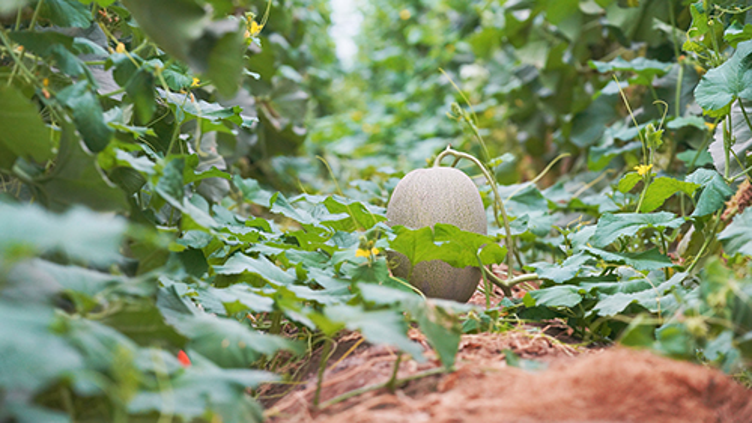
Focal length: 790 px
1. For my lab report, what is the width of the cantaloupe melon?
Around 12.7cm, I'd say.
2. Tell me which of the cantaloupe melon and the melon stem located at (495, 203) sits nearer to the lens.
The cantaloupe melon sits closer.
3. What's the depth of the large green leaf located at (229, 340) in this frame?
Somewhere near 73.9cm.
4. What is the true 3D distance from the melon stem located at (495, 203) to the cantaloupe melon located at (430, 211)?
Roughly 22.0cm in a straight line.
